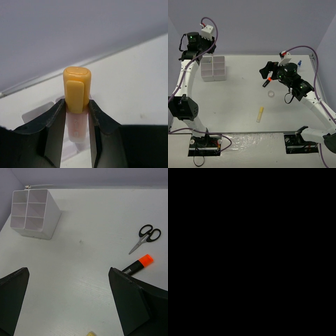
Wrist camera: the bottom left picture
25 cm forward along the gripper axis — would that still leave it short of the orange-black marker at pixel (138,265)? True or false?
=> False
does the gripper need to shift left to line up with the orange-black marker at pixel (138,265)
True or false?
=> False
